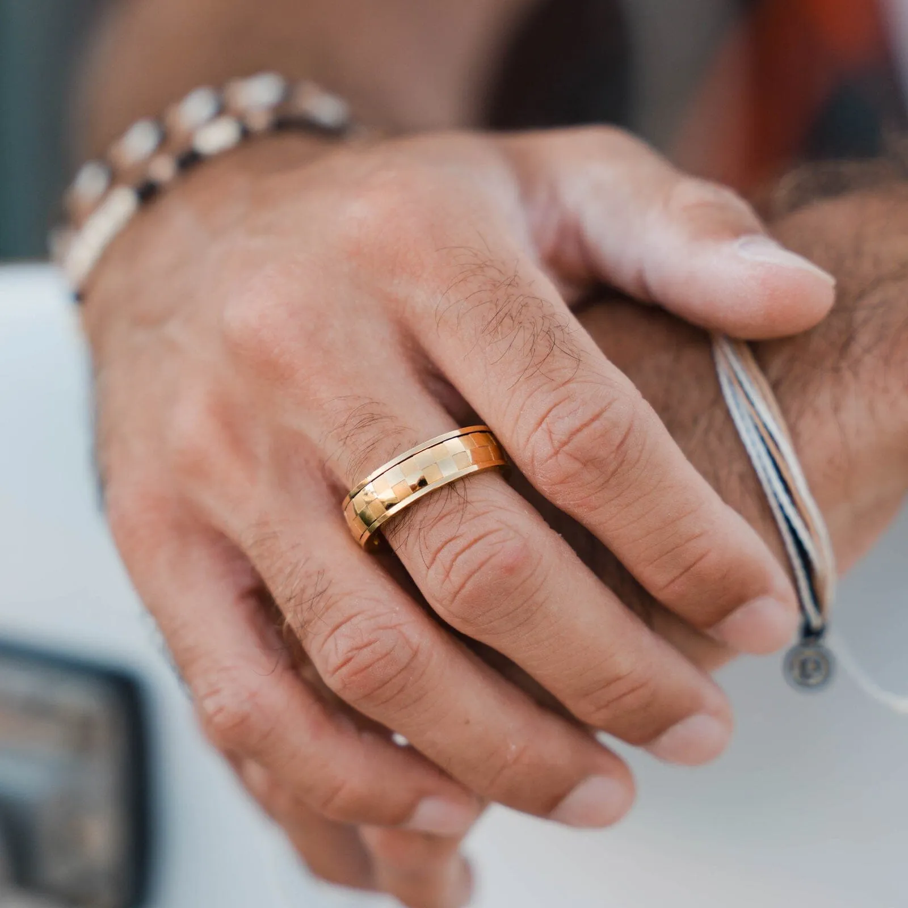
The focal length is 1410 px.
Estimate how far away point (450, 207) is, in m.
0.200
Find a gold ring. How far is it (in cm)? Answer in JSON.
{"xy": [417, 476], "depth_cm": 18.2}
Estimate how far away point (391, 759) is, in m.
0.205
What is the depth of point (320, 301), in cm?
20.0
